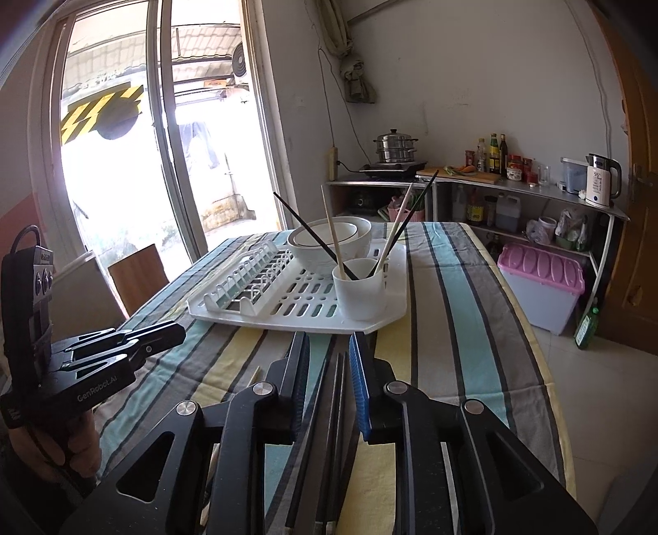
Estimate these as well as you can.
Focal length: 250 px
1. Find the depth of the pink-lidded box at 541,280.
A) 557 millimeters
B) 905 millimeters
B
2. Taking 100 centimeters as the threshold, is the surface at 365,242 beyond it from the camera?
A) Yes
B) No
B
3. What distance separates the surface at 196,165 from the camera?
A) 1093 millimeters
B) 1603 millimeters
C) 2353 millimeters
C
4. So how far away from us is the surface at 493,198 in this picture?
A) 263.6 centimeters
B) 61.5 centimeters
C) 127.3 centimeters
C
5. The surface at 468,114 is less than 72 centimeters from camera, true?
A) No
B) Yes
A
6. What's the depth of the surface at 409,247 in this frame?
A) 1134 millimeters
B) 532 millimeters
B
